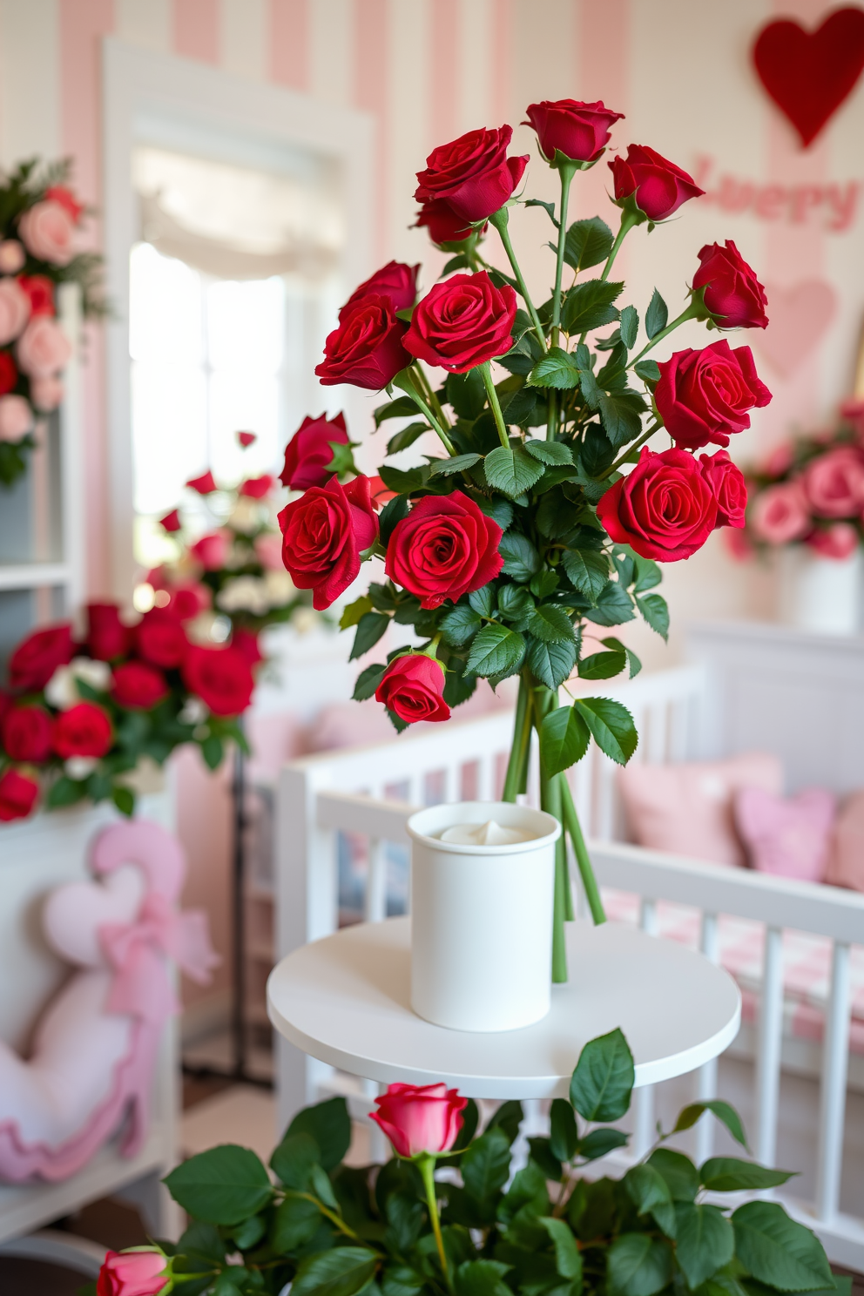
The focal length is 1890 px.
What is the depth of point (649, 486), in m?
1.188
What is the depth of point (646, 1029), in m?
1.277
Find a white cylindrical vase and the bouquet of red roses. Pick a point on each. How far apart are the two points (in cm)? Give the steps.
White cylindrical vase: pixel (481, 918), depth ≈ 125.8 cm
Bouquet of red roses: pixel (526, 450), depth ≈ 122.7 cm
Gap across the image ≈ 30.9 cm
Depth gap = 125.8 - 122.7 = 3.1 cm
Straight-line distance = sqrt(gap across the image^2 + depth gap^2) = sqrt(30.9^2 + 3.1^2) = 31.1 cm
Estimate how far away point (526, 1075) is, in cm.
123.4
